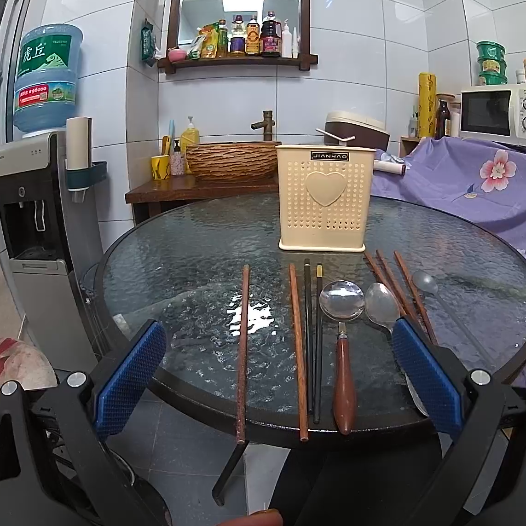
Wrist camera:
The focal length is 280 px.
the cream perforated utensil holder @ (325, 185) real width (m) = 0.131
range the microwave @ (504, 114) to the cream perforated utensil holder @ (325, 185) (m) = 0.962
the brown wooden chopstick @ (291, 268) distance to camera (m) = 0.359
